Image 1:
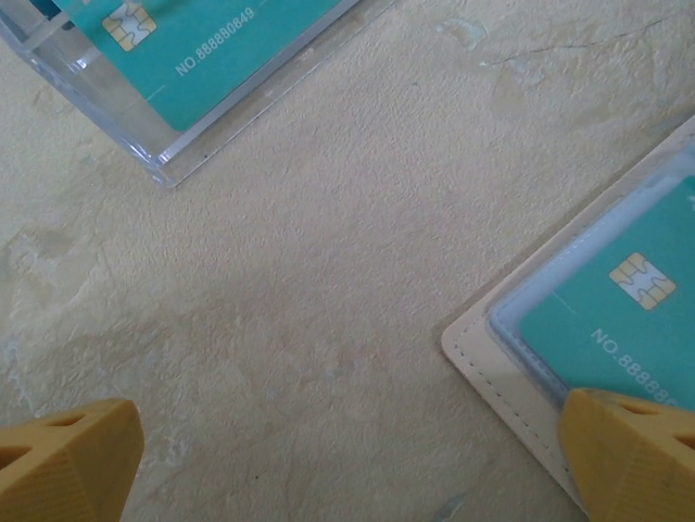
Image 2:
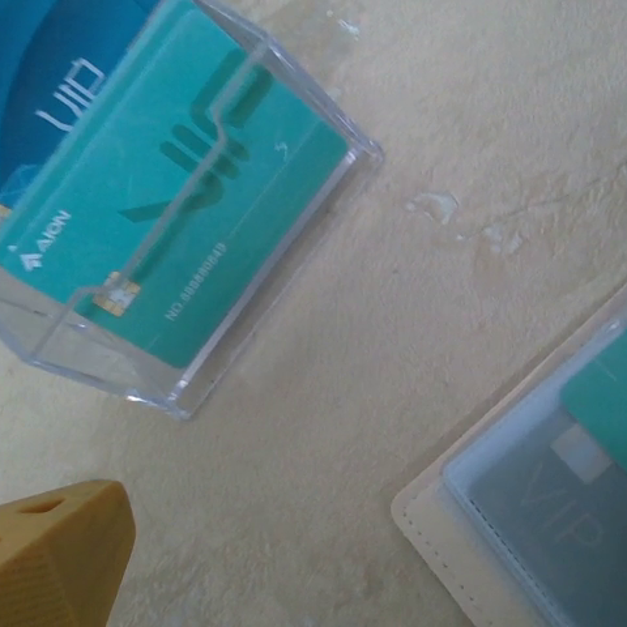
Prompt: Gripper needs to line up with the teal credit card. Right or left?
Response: left

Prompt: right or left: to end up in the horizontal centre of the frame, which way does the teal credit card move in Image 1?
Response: left

